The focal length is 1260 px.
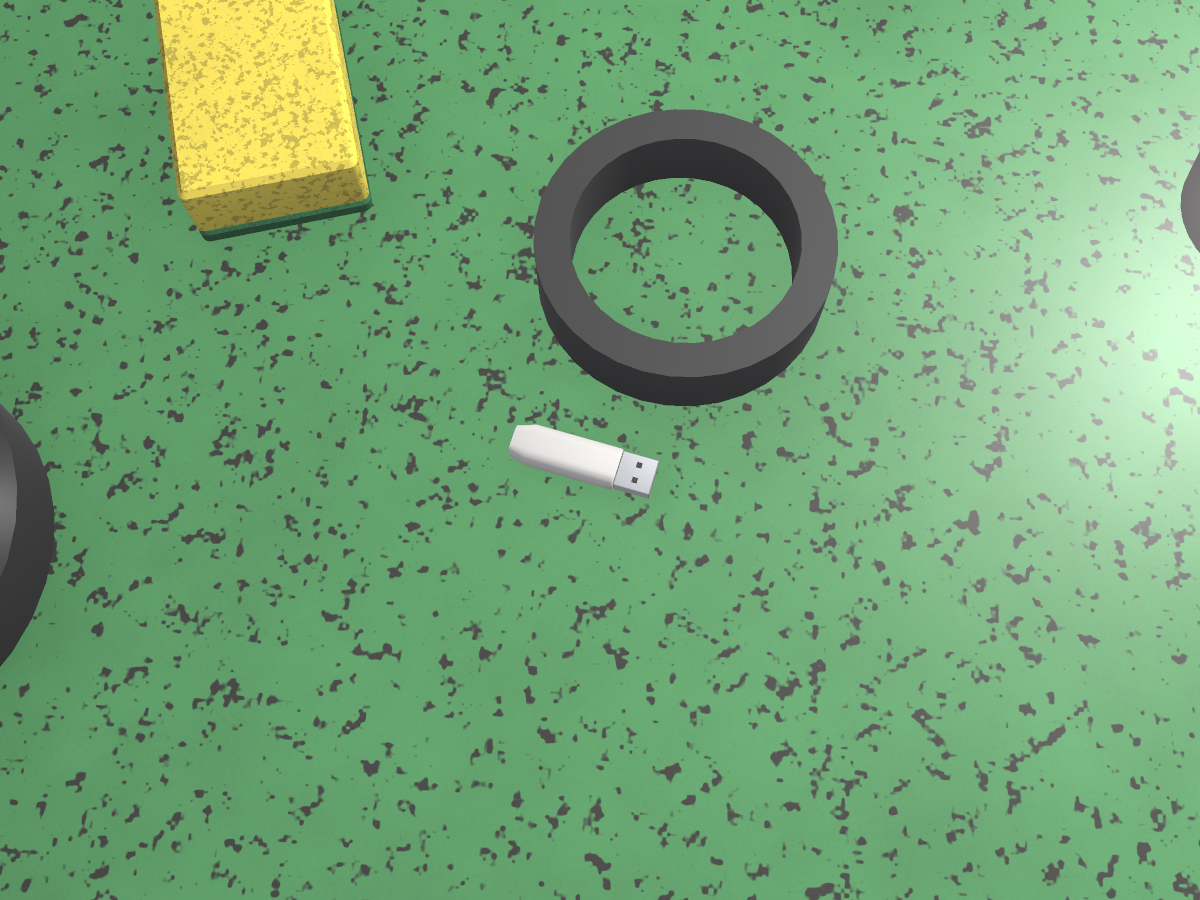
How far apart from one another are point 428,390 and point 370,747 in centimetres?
11.7

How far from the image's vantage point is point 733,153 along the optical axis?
0.427 meters

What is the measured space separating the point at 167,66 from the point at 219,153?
0.041 m

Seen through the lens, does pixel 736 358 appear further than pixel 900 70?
No

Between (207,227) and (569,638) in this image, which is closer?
(569,638)

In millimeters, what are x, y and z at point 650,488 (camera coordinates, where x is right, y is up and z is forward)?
(16, -12, 402)

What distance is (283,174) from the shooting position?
0.416m

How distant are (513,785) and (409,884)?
41mm

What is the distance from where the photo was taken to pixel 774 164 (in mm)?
422

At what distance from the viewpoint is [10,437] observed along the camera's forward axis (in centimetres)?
38.7

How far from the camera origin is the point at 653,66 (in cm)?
46.5

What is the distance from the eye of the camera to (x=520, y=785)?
1.234 feet

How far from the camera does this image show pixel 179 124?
0.422 meters

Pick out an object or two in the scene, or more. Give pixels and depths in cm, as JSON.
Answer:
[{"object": "plug", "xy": [583, 459], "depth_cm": 40.3}]

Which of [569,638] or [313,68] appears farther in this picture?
[313,68]

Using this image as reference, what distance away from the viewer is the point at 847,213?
0.443 metres

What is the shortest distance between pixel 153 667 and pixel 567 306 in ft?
0.561

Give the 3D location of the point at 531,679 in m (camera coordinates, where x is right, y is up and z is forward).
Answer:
(-0.021, -0.070, 0.387)
